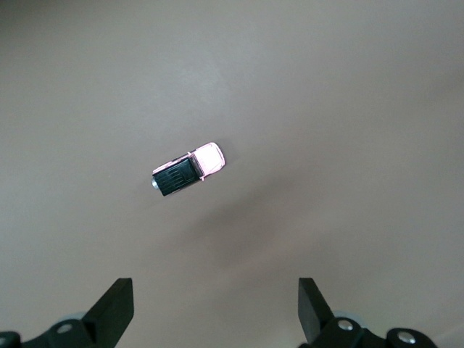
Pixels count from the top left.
The pink jeep at (188, 170) sits three hundred thirty-three millimetres from the gripper's fingertips.
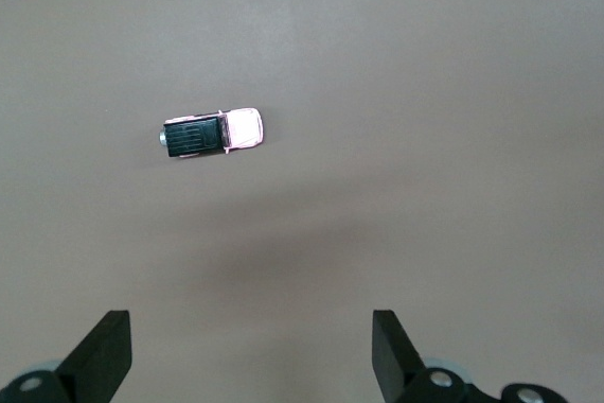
The toy at (210, 133) sits three hundred seventy-eight millimetres from the gripper's fingertips.
